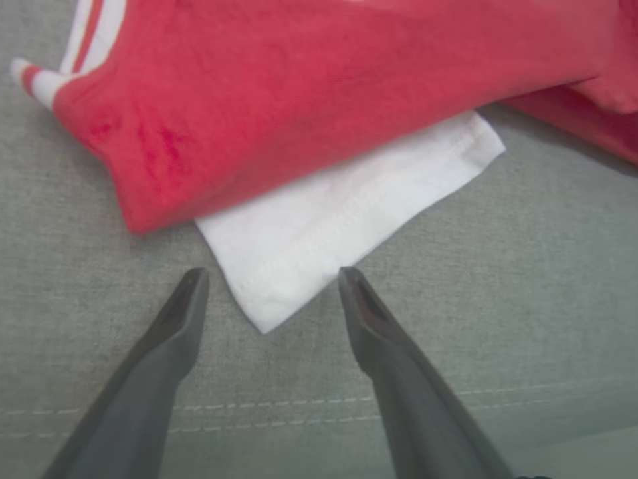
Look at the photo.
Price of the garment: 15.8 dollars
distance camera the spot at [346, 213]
Looks like 11.4 centimetres.
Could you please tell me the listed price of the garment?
15.8 dollars
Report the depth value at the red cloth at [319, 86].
Around 9.7 centimetres.
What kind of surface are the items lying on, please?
A grey fabric surface with stitched seams
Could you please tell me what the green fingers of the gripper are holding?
The fingers are dark grey, and they're holding nothing.
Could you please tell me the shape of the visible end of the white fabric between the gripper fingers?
A pointed corner
